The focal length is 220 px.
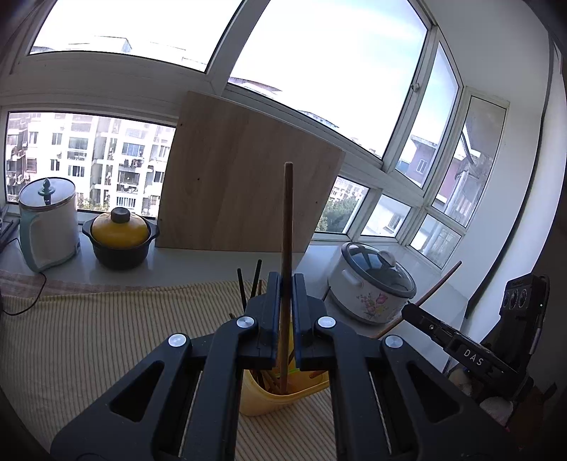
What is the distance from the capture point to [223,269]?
1.834 ft

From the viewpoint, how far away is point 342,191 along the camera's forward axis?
962 millimetres

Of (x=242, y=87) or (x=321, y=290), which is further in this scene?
(x=321, y=290)

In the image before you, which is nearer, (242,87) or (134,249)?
(134,249)

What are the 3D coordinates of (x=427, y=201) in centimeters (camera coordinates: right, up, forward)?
(108.3, 17.7, 138.8)

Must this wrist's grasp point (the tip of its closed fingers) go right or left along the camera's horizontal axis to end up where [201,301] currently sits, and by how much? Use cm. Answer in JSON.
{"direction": "left", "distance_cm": 17.6}

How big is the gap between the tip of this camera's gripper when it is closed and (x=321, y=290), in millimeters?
560

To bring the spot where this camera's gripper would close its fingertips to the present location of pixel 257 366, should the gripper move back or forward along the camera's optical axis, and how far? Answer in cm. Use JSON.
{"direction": "back", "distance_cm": 6.5}

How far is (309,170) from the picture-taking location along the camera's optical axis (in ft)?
2.19

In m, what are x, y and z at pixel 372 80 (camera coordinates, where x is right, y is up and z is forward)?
(0.370, 0.603, 0.717)

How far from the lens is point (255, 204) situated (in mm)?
622

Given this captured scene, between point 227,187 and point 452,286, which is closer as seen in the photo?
point 227,187

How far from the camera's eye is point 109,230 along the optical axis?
0.35 meters

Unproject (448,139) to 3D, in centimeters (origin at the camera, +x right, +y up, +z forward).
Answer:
(119.7, 62.3, 117.0)

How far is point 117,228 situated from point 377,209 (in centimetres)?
124.7

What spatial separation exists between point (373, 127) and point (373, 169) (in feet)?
0.66

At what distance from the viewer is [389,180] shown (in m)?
1.00

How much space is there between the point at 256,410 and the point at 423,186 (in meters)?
1.64

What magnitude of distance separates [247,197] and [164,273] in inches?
11.70

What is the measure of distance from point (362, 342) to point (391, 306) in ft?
1.77

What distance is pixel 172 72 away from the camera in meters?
0.35

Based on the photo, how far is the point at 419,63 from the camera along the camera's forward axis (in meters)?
0.76

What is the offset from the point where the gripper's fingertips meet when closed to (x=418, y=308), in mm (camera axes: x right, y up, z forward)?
(135, -49, 48)

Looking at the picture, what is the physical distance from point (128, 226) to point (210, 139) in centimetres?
27.3

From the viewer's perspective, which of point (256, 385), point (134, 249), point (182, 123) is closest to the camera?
point (256, 385)

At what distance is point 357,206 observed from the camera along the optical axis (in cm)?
108.8

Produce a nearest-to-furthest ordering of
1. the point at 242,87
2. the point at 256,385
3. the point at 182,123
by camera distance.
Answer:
the point at 256,385
the point at 182,123
the point at 242,87
